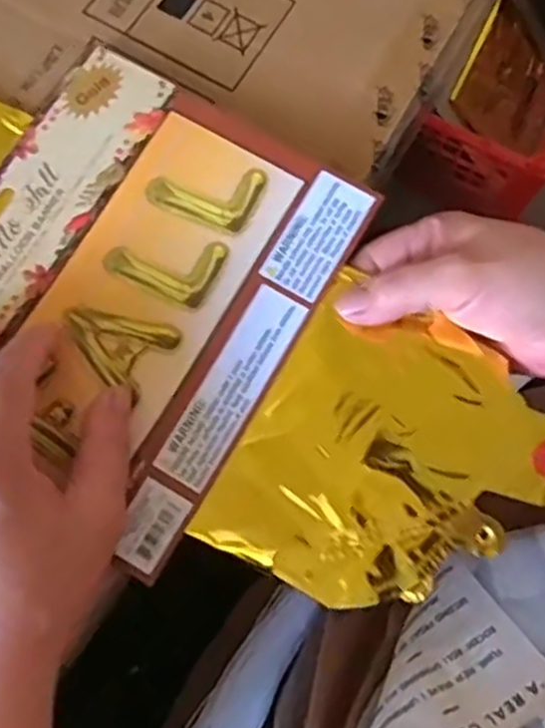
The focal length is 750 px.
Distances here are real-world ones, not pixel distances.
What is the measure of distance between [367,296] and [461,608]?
5.87 inches

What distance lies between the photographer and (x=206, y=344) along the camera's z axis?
333 millimetres

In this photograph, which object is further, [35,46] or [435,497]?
[35,46]

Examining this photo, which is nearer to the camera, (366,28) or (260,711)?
(366,28)

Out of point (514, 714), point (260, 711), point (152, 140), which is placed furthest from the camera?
point (260, 711)

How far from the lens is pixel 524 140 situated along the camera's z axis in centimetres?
74.0

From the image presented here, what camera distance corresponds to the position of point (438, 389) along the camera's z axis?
32.6cm

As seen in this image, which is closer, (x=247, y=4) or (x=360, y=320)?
(x=360, y=320)

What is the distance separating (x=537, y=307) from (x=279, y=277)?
111 millimetres

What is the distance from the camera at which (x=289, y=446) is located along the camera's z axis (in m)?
0.326

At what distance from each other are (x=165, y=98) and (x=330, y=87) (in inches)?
3.30

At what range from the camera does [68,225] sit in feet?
1.133

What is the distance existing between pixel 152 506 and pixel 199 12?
0.806ft

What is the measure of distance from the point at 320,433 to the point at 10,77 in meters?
0.230

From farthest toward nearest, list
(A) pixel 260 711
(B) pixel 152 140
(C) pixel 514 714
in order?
1. (A) pixel 260 711
2. (B) pixel 152 140
3. (C) pixel 514 714

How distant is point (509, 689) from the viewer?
31.1 cm

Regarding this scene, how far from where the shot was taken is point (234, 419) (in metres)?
0.328

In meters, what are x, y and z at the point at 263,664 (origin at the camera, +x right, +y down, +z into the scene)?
(-0.004, 0.167, 0.447)

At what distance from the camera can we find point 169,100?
349 mm

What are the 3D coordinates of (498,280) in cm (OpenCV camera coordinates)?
(9.2, -3.4, 29.8)

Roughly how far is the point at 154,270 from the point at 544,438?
0.608 ft

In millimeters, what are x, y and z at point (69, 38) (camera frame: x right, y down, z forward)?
(-103, -165, 370)

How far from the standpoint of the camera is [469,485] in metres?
0.318
